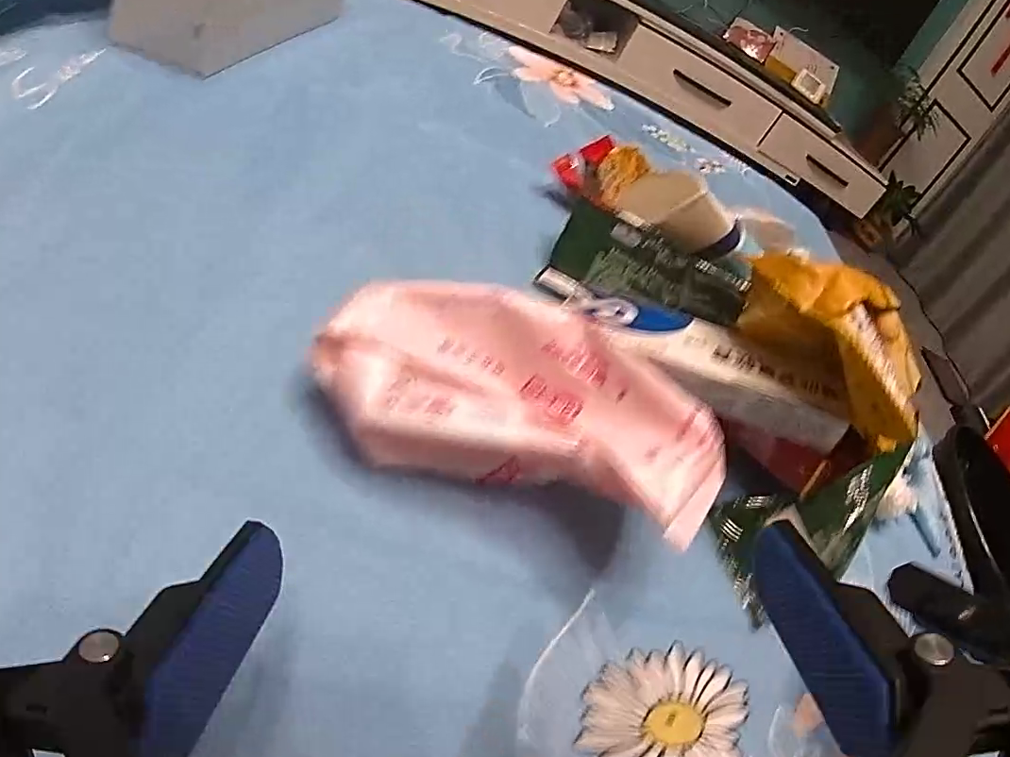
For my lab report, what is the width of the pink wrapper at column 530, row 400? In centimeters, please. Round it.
That'd be about 6 cm.
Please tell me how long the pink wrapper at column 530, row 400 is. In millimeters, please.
Roughly 134 mm.
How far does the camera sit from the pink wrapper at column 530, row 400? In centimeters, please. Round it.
Approximately 18 cm.
